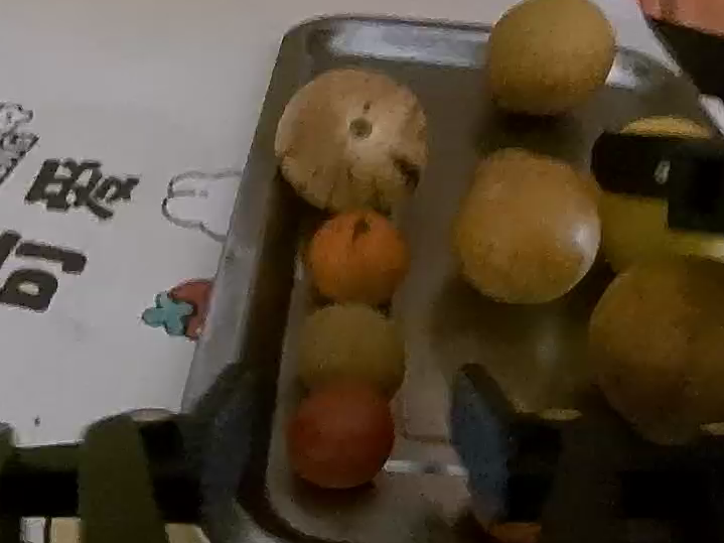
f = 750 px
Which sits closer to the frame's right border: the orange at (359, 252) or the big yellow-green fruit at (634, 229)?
the big yellow-green fruit
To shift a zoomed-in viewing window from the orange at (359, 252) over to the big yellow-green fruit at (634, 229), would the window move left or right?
right
